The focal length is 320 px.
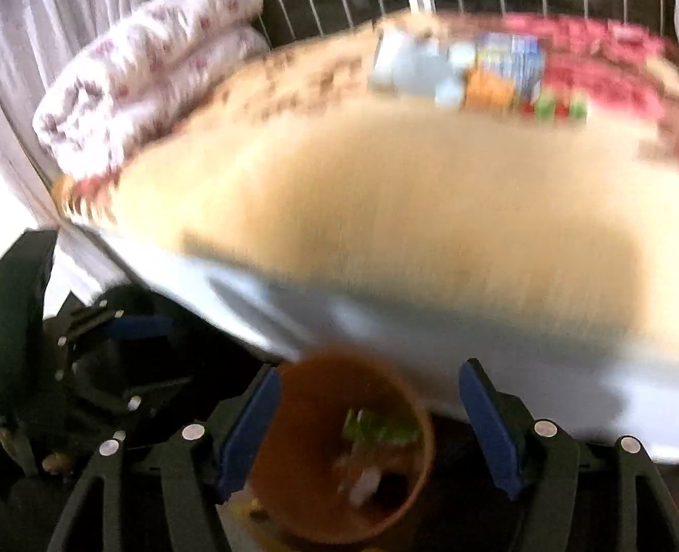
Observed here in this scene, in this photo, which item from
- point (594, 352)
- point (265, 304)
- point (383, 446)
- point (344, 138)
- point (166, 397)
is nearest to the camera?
point (594, 352)

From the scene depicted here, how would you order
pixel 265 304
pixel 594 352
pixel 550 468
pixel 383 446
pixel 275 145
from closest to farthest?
pixel 550 468 → pixel 594 352 → pixel 275 145 → pixel 265 304 → pixel 383 446

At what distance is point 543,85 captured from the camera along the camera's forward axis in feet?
0.82

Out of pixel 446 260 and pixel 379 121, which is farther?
pixel 379 121

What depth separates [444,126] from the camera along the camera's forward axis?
20.3cm

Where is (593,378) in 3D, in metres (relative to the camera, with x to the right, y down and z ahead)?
(0.215, 0.087, 0.195)

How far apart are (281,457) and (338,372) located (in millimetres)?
159

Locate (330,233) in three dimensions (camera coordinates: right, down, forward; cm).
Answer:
(-0.5, -2.4, 17.6)

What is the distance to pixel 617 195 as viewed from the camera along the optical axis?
115 millimetres

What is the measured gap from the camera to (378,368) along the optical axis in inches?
14.16

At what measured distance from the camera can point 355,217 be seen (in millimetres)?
169

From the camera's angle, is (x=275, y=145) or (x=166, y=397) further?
(x=275, y=145)

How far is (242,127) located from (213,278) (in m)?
0.22

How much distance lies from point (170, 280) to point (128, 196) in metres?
0.32

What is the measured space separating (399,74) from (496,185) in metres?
0.20

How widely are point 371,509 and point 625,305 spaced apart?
497 millimetres

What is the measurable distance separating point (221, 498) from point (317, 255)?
0.461 feet

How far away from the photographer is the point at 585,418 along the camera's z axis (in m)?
0.26

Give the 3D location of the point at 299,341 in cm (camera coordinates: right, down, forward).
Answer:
(-6.5, 10.6, 50.2)

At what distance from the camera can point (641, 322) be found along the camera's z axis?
0.10 m

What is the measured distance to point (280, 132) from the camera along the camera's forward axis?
0.884 ft

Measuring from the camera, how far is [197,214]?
0.24 meters

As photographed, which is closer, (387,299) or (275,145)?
(387,299)
